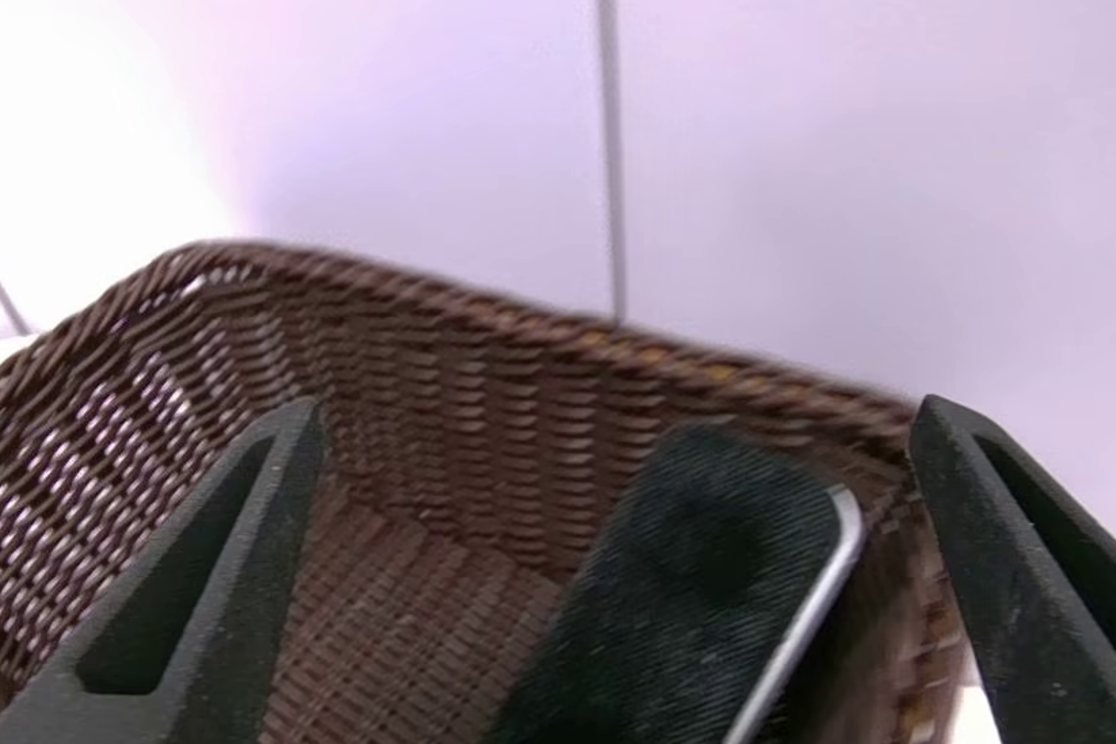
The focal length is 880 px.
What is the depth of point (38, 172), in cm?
40.0
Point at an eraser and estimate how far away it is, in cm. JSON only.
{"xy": [667, 675], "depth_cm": 22.2}
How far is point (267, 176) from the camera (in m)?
0.318
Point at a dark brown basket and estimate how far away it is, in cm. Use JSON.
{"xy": [476, 316], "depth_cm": 28.5}
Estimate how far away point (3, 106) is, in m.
0.381
